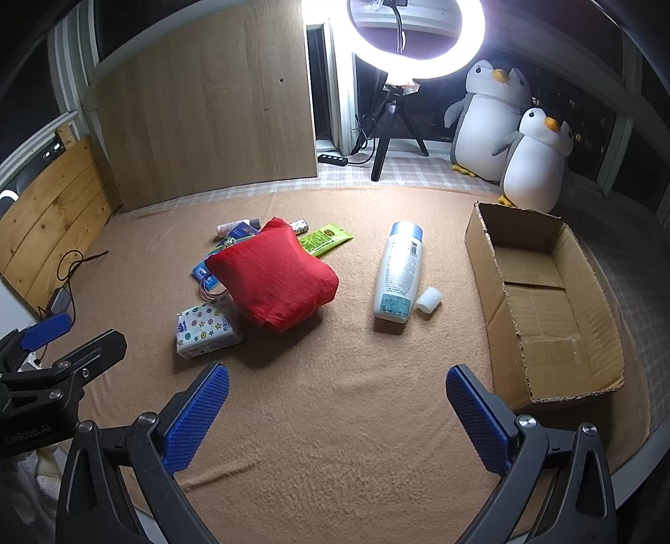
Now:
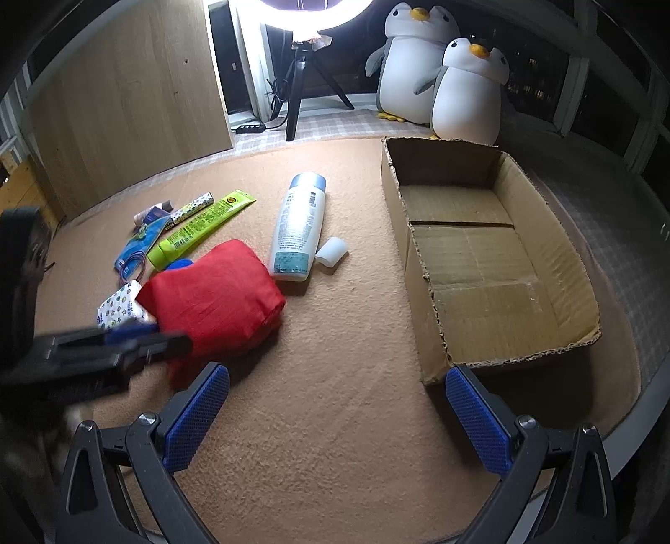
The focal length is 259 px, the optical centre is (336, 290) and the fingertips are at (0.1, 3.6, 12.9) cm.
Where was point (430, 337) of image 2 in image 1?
[513, 379]
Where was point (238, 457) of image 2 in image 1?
[339, 474]
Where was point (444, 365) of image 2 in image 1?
[524, 400]
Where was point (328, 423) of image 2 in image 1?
[423, 445]
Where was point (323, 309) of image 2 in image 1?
[423, 349]
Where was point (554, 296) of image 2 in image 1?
[591, 351]
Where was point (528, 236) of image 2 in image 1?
[576, 300]
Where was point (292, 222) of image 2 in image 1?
[396, 268]
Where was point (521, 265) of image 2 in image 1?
[569, 324]
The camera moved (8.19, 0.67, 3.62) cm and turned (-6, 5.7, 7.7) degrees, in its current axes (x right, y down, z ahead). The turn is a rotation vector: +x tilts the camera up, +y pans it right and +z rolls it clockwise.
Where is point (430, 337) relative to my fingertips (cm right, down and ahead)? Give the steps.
Same point in image 1: (513, 379)
Lens distortion: too large to triangulate
Estimated depth: about 16.1 cm
Right of the camera: about 6.2 cm
Down from the camera: about 3.1 cm
From the fingertips = (right, down, depth) - fingertips = (6.2, 3.1, 16.1) - (0.1, 3.6, 12.9) = (6.1, -0.5, 3.2) cm
Between the fingers? no
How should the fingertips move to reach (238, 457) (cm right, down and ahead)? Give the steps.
Same point in image 1: (339, 474)
Lens distortion: too large to triangulate
Estimated depth: about 16.5 cm
Right of the camera: about -7.8 cm
Down from the camera: about 13.5 cm
From the fingertips = (right, down, depth) - fingertips = (-7.8, 13.5, 16.5) - (0.1, 3.6, 12.9) = (-7.9, 9.9, 3.6) cm
Between the fingers? no
